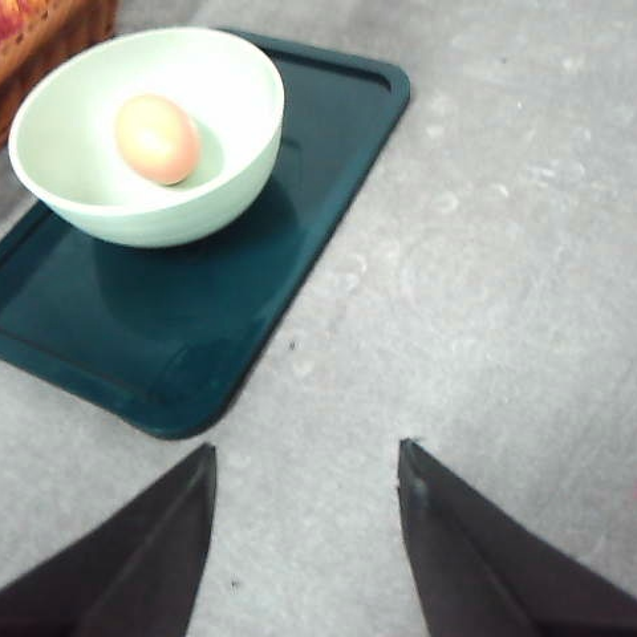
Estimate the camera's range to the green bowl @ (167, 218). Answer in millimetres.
268 mm
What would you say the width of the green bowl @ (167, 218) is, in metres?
0.126 m
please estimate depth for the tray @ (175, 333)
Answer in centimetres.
29.1 cm
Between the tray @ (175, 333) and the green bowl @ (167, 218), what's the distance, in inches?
2.3 in
